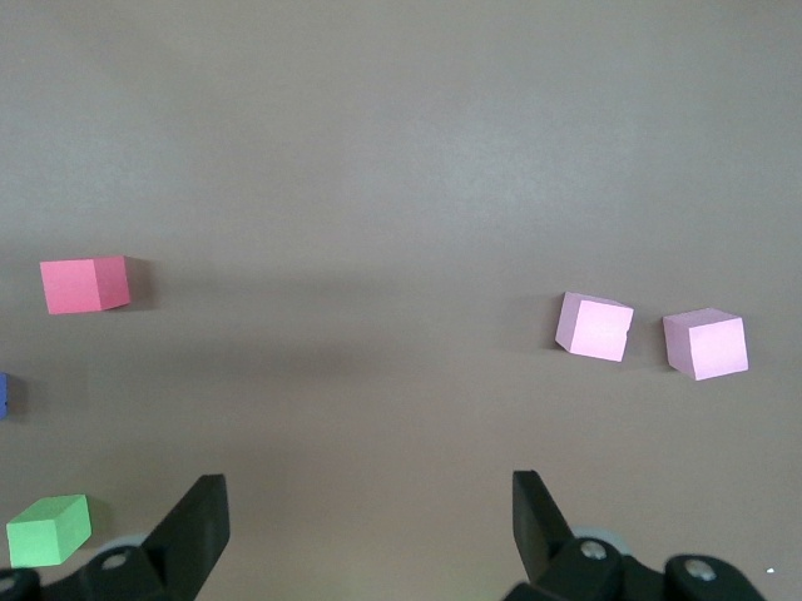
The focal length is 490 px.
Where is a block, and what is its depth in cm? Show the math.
Position in the image: (706, 341)
Edges: (701, 309), (710, 377)
Apparent size = √((710 - 701)² + (377 - 309)²) = 69 px
Real size ≈ 8.2 cm
Depth = focal length × real size / apparent size = 490 × 8.2 / 69 = 58.2 cm
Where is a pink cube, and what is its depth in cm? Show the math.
Position in the image: (594, 324)
Edges: (559, 320), (627, 333)
Apparent size = √((627 - 559)² + (333 - 320)²) = 69 px
Real size ≈ 7.5 cm
Depth = focal length × real size / apparent size = 490 × 7.5 / 69 = 53.3 cm
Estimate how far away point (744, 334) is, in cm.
59.0
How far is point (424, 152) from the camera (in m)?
0.561
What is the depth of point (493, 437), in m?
0.620
